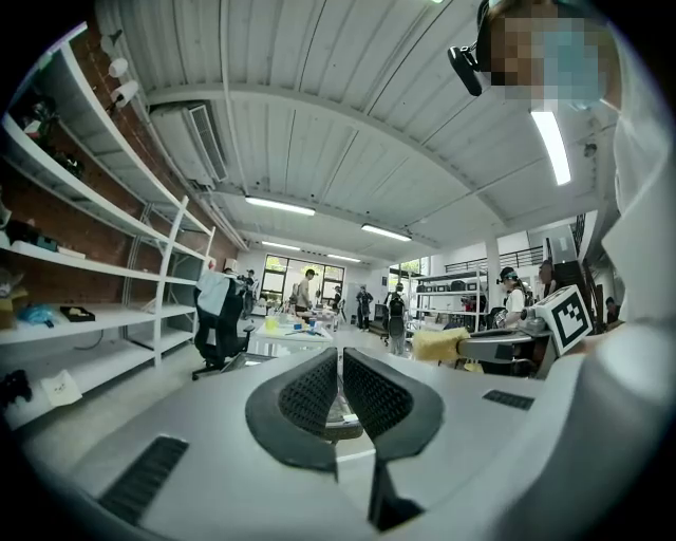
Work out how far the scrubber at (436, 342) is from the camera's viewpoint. 0.6 ft.
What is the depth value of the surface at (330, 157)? 6.3 ft.
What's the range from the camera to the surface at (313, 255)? 17.2 ft.
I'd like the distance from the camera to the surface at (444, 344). 0.6 ft.
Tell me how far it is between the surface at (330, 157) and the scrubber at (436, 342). 7.9 ft.
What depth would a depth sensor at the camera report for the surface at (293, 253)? 16.9 ft.
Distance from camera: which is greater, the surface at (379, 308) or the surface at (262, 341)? The surface at (379, 308).
